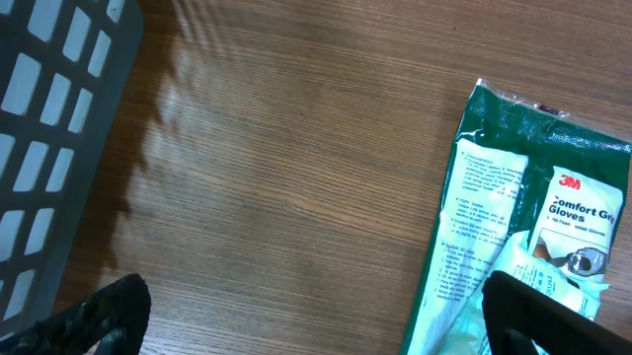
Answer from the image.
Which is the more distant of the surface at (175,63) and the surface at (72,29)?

Of the pair the surface at (175,63) and the surface at (72,29), the one farther out is the surface at (175,63).

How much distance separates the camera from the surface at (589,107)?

From where the picture was taken, the surface at (589,107) is about 25.4 centimeters away.

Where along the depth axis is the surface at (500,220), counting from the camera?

Relative to the camera, the surface at (500,220) sits at a depth of 23.0 centimeters.

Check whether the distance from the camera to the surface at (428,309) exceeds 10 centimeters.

yes

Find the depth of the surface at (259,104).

The depth of the surface at (259,104) is 24.6 centimeters.

